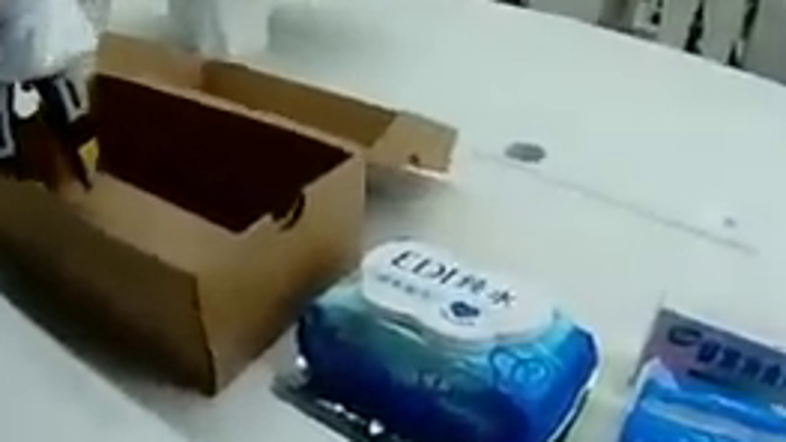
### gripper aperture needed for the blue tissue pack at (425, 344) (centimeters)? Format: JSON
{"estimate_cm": 10.0}

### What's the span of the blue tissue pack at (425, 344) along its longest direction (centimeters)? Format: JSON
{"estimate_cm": 14.4}

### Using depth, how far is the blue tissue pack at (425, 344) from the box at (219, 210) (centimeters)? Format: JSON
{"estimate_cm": 24.9}

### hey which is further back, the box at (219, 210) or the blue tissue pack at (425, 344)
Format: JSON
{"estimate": "box"}

